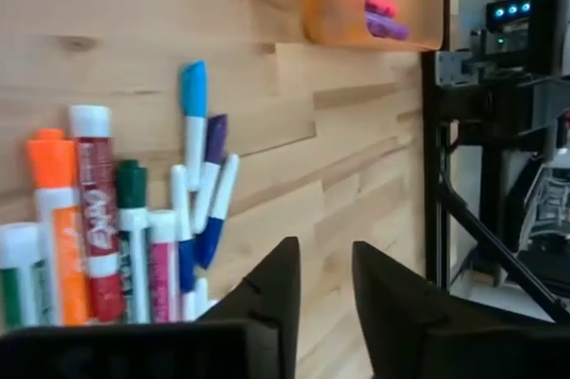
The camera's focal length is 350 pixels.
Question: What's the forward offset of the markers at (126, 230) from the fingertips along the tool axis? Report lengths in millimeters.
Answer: Around 79 millimeters

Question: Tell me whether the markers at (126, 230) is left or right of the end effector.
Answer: Left

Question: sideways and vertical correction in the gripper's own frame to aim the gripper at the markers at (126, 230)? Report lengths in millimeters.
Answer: Left 109 millimeters and down 30 millimeters

